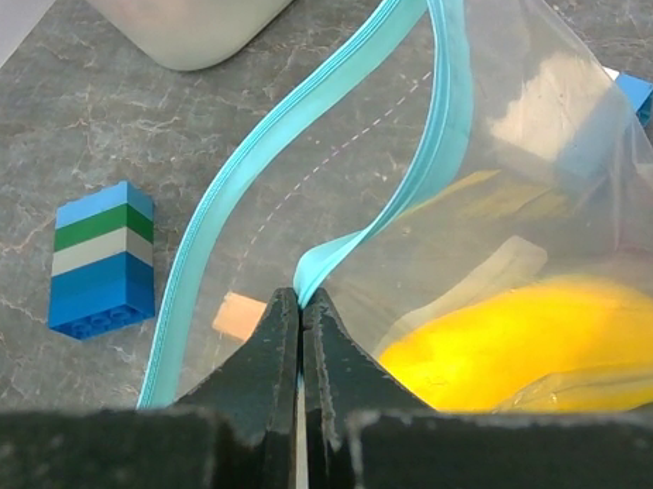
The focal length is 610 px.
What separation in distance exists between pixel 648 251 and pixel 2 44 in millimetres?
659

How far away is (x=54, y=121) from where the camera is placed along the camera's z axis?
54.5cm

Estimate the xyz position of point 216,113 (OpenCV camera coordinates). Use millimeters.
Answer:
(-86, -102, 471)

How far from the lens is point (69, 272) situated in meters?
0.41

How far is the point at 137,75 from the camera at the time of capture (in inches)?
20.73

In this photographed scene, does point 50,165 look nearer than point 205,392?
No

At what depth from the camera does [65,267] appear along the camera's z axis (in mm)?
419

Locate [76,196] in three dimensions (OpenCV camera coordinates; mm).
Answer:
(-205, -39, 492)

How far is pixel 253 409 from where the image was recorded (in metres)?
0.08

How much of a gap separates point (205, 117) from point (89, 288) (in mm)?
160

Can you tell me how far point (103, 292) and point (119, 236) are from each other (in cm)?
4.1

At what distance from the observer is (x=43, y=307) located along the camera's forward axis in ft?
1.50

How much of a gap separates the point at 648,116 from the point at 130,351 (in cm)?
34.9

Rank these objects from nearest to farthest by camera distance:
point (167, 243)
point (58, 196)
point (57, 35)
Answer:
1. point (167, 243)
2. point (58, 196)
3. point (57, 35)

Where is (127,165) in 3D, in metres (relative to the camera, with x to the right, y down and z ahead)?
(-0.160, -0.064, 0.484)

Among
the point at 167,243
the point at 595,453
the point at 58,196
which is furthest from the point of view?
the point at 58,196

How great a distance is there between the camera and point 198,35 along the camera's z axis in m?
0.45

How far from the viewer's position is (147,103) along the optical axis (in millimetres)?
506

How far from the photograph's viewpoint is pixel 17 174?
533 mm

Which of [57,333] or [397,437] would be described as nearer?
[397,437]

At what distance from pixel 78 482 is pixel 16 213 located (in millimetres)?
544

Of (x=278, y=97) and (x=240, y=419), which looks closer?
(x=240, y=419)

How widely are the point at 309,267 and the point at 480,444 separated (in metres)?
0.11
